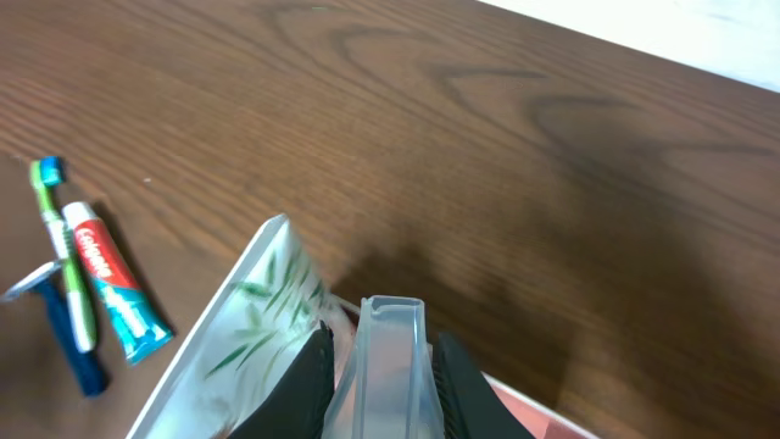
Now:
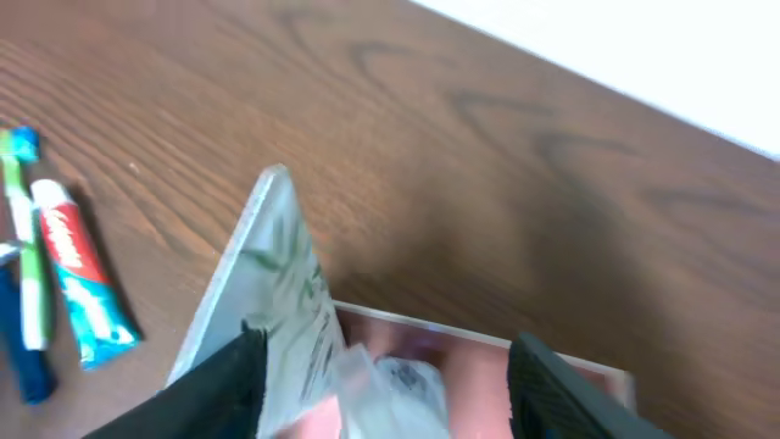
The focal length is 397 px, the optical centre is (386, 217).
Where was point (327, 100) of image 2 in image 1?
[315, 93]
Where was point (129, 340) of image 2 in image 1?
[164, 336]
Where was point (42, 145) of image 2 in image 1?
[65, 169]
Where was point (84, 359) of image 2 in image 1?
[129, 356]
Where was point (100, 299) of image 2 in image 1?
[133, 302]
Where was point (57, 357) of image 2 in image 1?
[106, 356]
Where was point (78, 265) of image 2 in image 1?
[109, 274]
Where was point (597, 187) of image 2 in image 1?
[588, 144]
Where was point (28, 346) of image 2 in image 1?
[81, 349]
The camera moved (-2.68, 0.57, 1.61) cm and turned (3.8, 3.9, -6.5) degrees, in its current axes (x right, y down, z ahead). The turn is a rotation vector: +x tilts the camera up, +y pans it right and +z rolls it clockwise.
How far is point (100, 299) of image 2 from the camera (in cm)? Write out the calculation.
Match in image 1: (133, 302)
Lens distortion: small
Corrected for the turn = (133, 302) rotated by (-3.8, -3.9, 6.5) degrees = (79, 302)
Shift in x = 79 - 100 = -21 px
Pixels from centre = 79 - 386 = -307 px
Depth = (focal length * move right - pixels from centre * move ahead) / shift = (397 * (-2.68) - (-307) * 1.61) / (-21) = (-1063.96 - (-494.27)) / (-21) = -569.69 / (-21) = 27.1 cm
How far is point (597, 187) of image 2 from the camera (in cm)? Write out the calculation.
Match in image 1: (588, 144)
Lens distortion: small
Corrected for the turn = (588, 144) rotated by (-3.8, -3.9, 6.5) degrees = (559, 194)
Shift in x = 559 - 597 = -38 px
Pixels from centre = 559 - 386 = 173 px
Depth = (focal length * move right - pixels from centre * move ahead) / shift = (397 * (-2.68) - 173 * 1.61) / (-38) = (-1063.96 - 278.53) / (-38) = -1342.49 / (-38) = 35.3 cm
